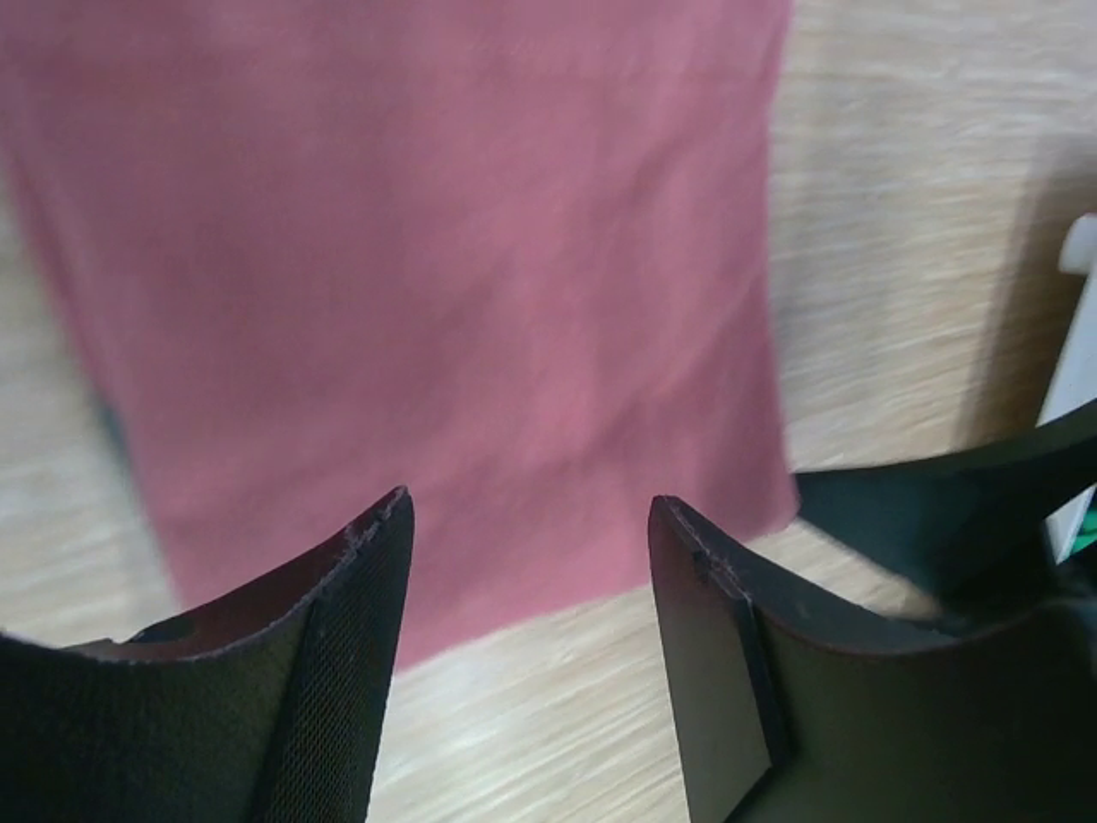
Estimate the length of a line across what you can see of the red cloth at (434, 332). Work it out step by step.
True size ≈ 22.1 cm
Edge pixels: (71, 332), (768, 332)
Size in the image = 768 - 71 = 697 px
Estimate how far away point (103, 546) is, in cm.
17.1
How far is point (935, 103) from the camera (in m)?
0.284
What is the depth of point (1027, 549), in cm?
22.6
